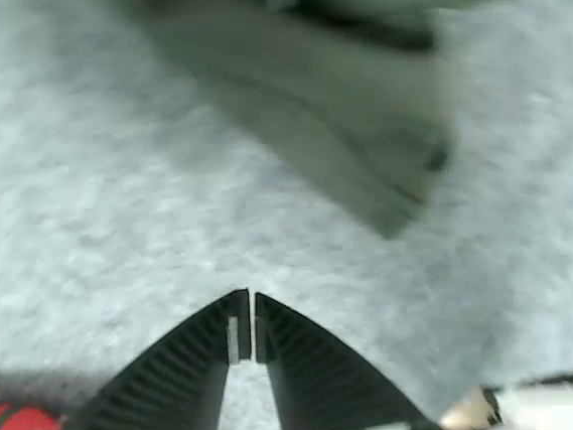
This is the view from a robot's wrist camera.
How much farther the point at (x=335, y=257) is than the point at (x=74, y=136) from the camera: 0.036 m.
A straight line from the point at (x=287, y=131) to the point at (x=506, y=369) would be 0.165 m long.
The segment joining the point at (x=74, y=136) and the point at (x=318, y=274) has a length of 0.102 m.
Ranking the point at (x=506, y=369) and the point at (x=167, y=425) by depth, the farther comes out as the point at (x=506, y=369).
In this image, the point at (x=318, y=274) is behind the point at (x=287, y=131) by roughly 0.030 m.
The point at (x=37, y=320) is at a depth of 0.176 m.
